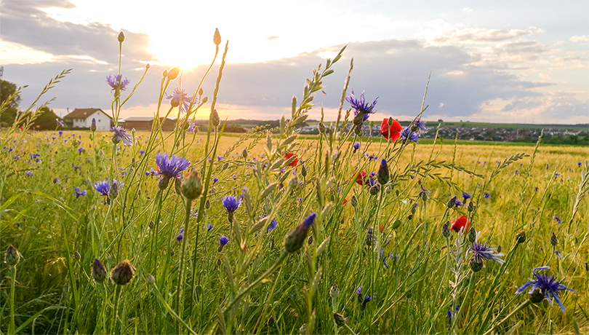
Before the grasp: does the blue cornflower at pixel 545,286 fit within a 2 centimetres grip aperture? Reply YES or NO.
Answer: NO
